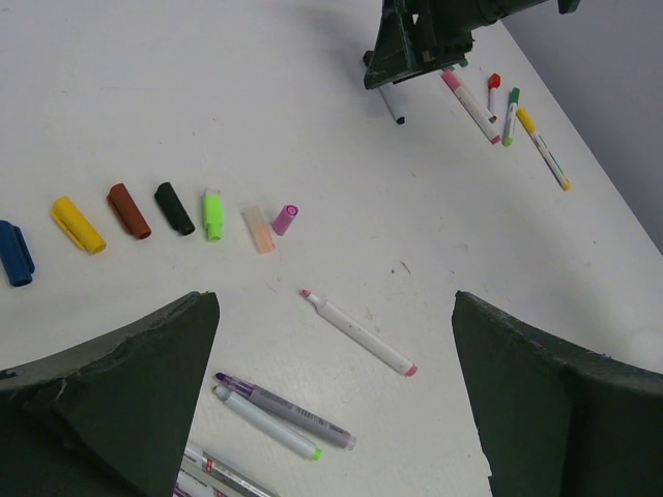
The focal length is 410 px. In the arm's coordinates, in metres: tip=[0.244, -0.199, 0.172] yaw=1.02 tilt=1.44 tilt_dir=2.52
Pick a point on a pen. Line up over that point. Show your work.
Pen: at (261, 398)
Going straight down, the gripper lands at: (233, 385)
Error right in the picture ≈ 0.018 m
Error up in the picture ≈ -0.007 m
Picture right, in the arm's axes = (cos(yaw), sin(yaw)) = (cos(1.02), sin(1.02)) = (0.523, 0.852)
Picture up, in the arm's axes = (-sin(yaw), cos(yaw)) = (-0.852, 0.523)
Move = error right × picture right + error up × picture up = 0.018 × (0.523, 0.852) + (-0.007) × (-0.852, 0.523) = (0.015, 0.012) m
Goal = tip + move = (0.244, -0.199) + (0.015, 0.012) = (0.259, -0.187) m
Length of the move = √(0.015² + 0.012²) = 0.019 m
Lined up before the move (within 0.02 m)? 0.019 < 0.02, so yes
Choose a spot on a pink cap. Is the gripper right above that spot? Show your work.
Pink cap: at (282, 223)
Going straight down, the gripper lands at: (233, 385)
Error right in the picture ≈ 0.018 m
Error up in the picture ≈ 0.125 m
Picture right, in the arm's axes = (cos(yaw), sin(yaw)) = (cos(1.02), sin(1.02)) = (0.523, 0.852)
Picture up, in the arm's axes = (-sin(yaw), cos(yaw)) = (-0.852, 0.523)
Move = error right × picture right + error up × picture up = 0.018 × (0.523, 0.852) + 0.125 × (-0.852, 0.523) = (-0.097, 0.081) m
Goal = tip + move = (0.244, -0.199) + (-0.097, 0.081) = (0.147, -0.118) m
Length of the move = √((-0.097)² + 0.081²) = 0.126 m
Lined up (within 0.02 m)? 0.126 ≥ 0.02, so no
